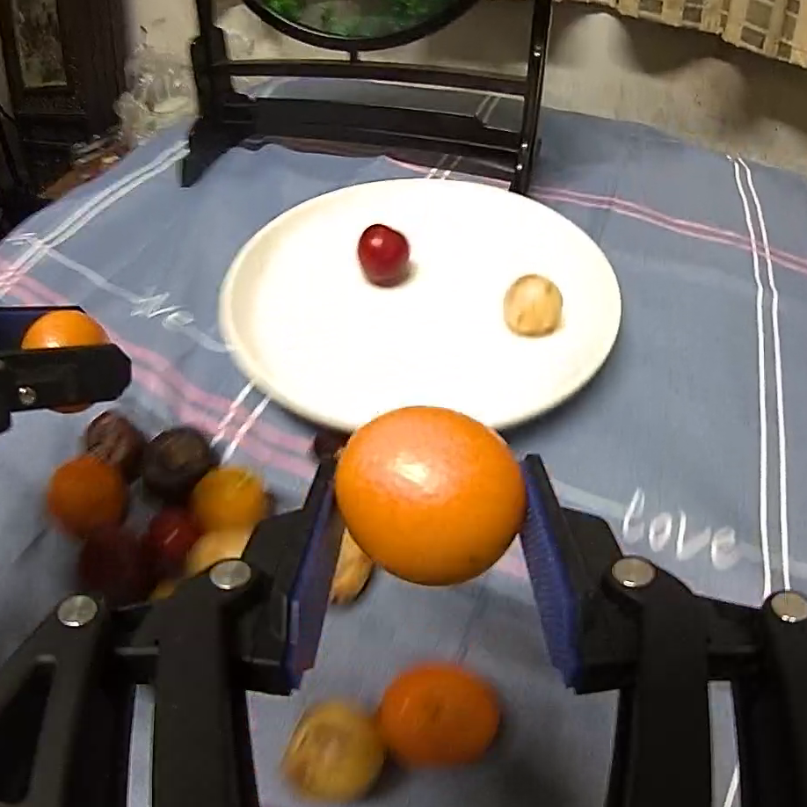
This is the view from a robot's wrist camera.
1. Does the orange seen at 429,489 come in wider than 20 mm?
Yes
2. Which is it in the photo: is the orange seen at 429,489 up or down from the white oval plate seen at 341,350?
Down
3. With respect to the white oval plate seen at 341,350, where is the orange seen at 429,489 in depth from the camera: farther or closer?
Closer
